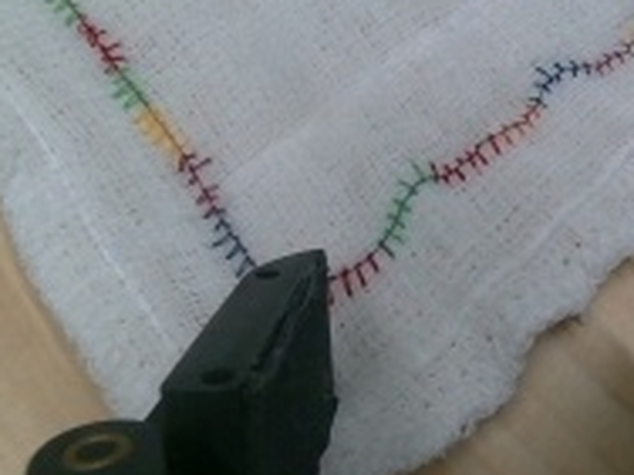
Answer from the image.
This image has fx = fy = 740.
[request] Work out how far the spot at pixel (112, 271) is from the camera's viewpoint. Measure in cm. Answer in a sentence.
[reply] I'd say 12.0 cm.
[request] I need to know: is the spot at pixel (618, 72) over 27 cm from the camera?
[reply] Nope.
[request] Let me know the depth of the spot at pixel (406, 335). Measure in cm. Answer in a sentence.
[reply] It's about 11.3 cm away.
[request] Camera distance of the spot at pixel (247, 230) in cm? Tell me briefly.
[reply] 12.1 cm from the camera.
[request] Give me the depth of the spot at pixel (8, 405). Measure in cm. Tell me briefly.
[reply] Close to 11.2 cm.
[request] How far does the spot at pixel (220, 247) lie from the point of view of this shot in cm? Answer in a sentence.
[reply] It's about 12.0 cm away.
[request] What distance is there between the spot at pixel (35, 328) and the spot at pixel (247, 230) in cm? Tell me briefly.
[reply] Around 3.4 cm.
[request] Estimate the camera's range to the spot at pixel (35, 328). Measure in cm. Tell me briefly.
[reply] Estimated at 11.6 cm.
